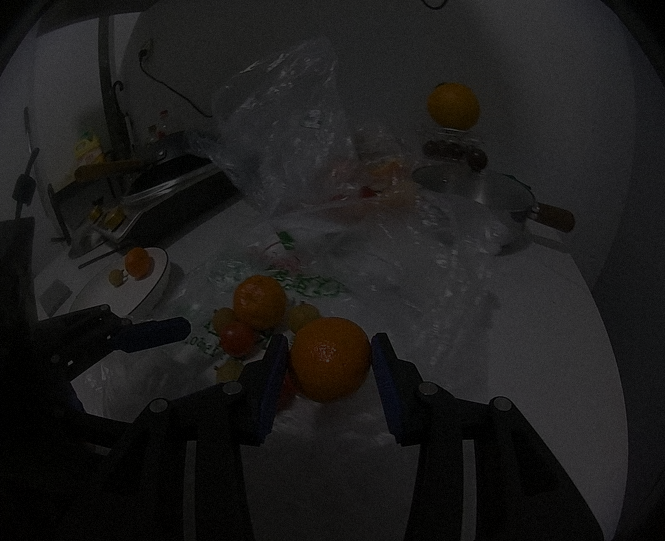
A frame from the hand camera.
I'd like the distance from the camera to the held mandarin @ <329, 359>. ~10.5 centimetres
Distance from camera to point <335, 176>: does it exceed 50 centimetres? no
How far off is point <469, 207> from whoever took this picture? ~15.0 centimetres
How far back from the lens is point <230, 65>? ~50.9 centimetres
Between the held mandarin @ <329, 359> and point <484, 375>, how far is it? ~12.7 centimetres
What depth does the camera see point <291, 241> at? ~24.4 centimetres
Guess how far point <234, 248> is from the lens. ~27.8 centimetres
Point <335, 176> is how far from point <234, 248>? ~15.9 centimetres
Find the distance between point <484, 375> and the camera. ~15.0 centimetres
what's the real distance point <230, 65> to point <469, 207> ~75.0 centimetres
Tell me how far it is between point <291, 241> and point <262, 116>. ~20.1 centimetres
